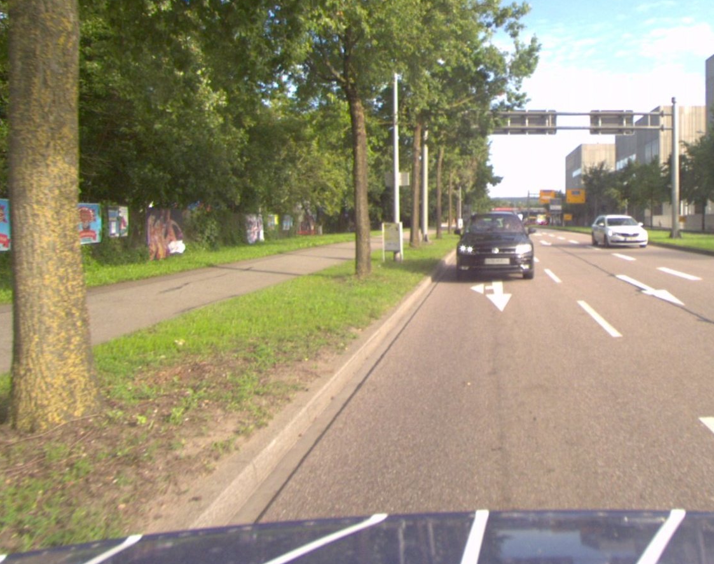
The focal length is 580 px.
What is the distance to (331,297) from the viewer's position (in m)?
11.5

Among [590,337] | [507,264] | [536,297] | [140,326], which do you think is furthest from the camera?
[507,264]

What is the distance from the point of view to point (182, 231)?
23.4m

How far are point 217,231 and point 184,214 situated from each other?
105 inches

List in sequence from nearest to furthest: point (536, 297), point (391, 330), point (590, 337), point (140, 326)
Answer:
point (590, 337)
point (391, 330)
point (140, 326)
point (536, 297)

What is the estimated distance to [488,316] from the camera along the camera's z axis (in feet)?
31.1

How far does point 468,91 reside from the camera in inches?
885

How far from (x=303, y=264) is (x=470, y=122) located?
10.2m

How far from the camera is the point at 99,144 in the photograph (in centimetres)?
2103

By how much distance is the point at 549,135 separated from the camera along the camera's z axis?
2692 centimetres

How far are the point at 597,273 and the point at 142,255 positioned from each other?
13537 millimetres

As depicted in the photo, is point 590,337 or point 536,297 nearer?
point 590,337

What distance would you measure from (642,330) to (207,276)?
35.2 ft

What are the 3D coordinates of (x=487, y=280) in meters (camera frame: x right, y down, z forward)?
(3.36, -0.01, 14.25)

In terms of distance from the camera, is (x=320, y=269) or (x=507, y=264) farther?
(x=320, y=269)

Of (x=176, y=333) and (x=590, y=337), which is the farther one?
(x=176, y=333)

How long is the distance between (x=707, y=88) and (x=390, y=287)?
77.9 meters

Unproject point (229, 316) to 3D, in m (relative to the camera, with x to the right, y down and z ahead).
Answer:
(-1.82, 0.49, 9.70)

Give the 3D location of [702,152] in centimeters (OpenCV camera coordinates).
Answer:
(3041, -1121, 4507)

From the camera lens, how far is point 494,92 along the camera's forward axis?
72.8 feet

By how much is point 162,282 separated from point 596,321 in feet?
32.5

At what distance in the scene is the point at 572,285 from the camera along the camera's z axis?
41.4 feet

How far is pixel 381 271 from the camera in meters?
16.3
